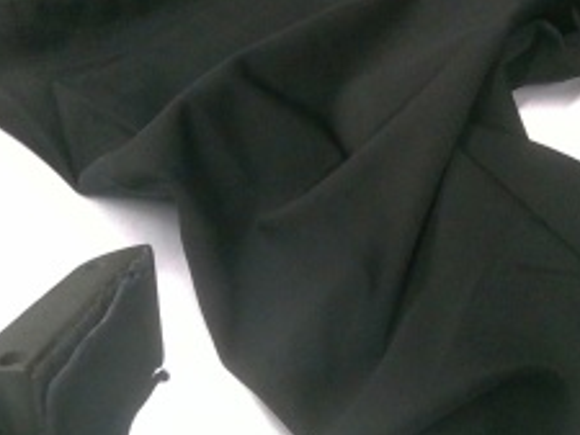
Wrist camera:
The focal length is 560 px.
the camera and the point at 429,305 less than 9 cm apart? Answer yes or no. No.
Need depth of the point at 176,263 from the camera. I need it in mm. 173 mm.
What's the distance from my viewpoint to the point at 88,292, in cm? 8.2 cm.
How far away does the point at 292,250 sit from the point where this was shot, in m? 0.167 m.
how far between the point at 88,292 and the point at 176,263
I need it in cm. 9.1 cm.
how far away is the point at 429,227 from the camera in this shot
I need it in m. 0.163 m.
